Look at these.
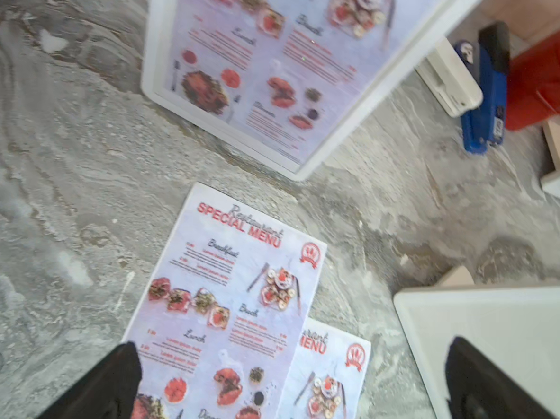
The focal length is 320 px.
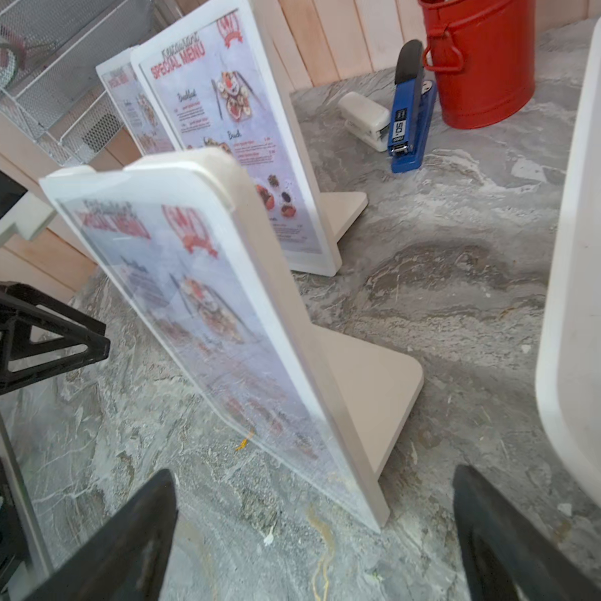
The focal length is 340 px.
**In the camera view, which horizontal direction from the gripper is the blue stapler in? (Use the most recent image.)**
right

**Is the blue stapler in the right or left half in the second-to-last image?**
right

